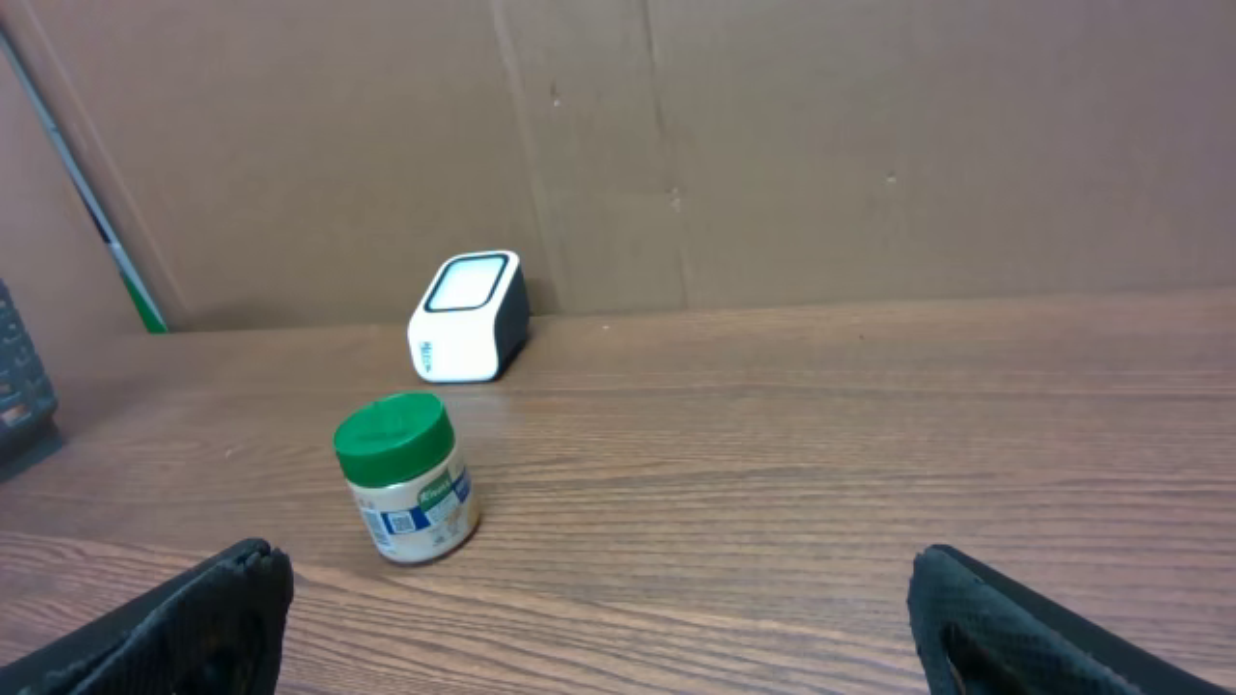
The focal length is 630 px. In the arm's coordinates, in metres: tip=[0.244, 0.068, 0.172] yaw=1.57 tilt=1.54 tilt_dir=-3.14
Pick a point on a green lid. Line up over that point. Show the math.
Green lid: pixel (396, 435)
Going straight down, the gripper lands: below the picture
Gap right in the picture ≈ -0.142 m
Gap up in the picture ≈ 0.223 m
Picture right, in the arm's axes = (cos(yaw), sin(yaw)) = (cos(1.57), sin(1.57)) = (0.001, 1.000)
Picture up, in the arm's axes = (-sin(yaw), cos(yaw)) = (-1.000, 0.001)
Move = gap right * picture right + gap up * picture up = -0.142 * (0.001, 1.000) + 0.223 * (-1.000, 0.001) = (-0.223, -0.142) m
Target = tip + move = (0.244, 0.068) + (-0.223, -0.142) = (0.021, -0.074) m
Length of the move = sqrt((-0.223)^2 + (-0.142)^2) = 0.264 m
Already lined up (within 0.02 m)? 0.264 >= 0.02, so no
